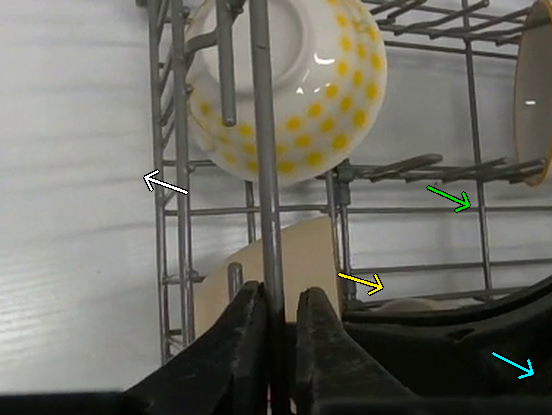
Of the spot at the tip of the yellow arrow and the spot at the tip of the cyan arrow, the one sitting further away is the spot at the tip of the yellow arrow.
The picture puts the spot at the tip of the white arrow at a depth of 14.3 in.
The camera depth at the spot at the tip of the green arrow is 15.8 in.
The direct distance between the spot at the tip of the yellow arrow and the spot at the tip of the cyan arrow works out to 8.7 in.
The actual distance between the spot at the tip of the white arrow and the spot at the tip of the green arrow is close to 8.8 in.
